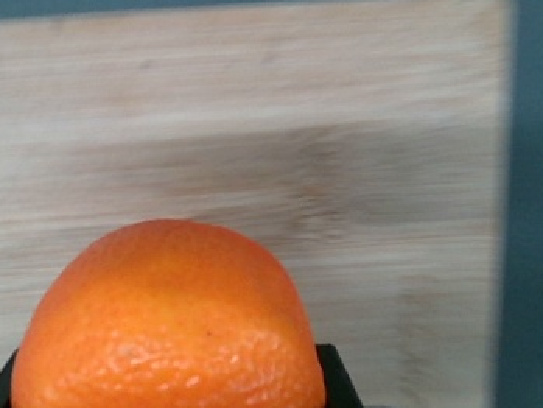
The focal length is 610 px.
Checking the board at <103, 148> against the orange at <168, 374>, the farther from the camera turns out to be the board.
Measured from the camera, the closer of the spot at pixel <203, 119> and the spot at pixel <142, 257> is the spot at pixel <142, 257>.
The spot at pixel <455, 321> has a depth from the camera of 7.9 in.
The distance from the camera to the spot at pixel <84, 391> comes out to 4.4 in.
